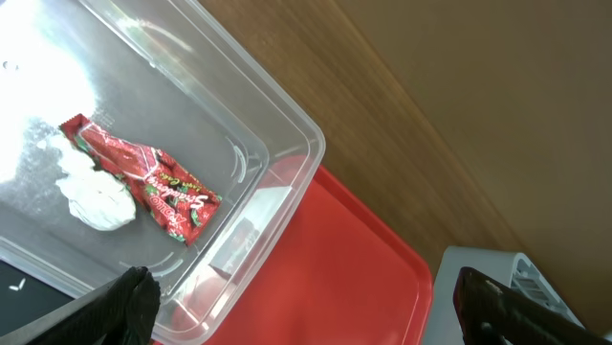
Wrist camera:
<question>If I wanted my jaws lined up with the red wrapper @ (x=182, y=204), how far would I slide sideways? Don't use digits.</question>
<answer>eleven centimetres to the left</answer>
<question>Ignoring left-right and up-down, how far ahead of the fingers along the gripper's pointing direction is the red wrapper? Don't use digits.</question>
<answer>sixteen centimetres</answer>
